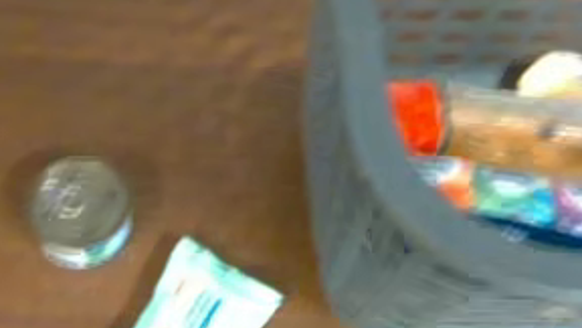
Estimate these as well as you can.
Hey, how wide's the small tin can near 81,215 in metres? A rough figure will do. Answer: 0.07
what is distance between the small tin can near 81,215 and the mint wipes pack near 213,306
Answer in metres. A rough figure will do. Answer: 0.12
